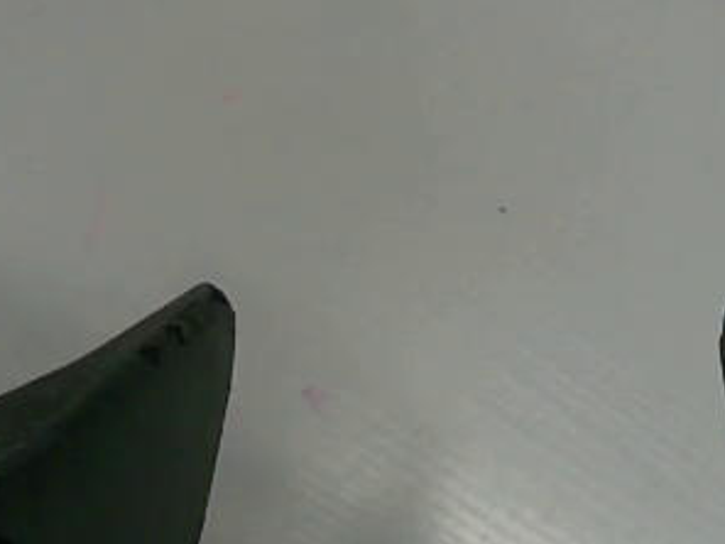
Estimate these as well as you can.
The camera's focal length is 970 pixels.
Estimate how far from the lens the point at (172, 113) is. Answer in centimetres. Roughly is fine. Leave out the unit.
34

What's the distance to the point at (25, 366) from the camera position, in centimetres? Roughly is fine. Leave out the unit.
32

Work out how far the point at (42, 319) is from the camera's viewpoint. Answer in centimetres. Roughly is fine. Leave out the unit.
32

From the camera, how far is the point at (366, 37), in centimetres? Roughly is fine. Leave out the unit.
35

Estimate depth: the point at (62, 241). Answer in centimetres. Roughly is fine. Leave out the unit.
33

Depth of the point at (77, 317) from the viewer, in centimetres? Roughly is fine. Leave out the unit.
32

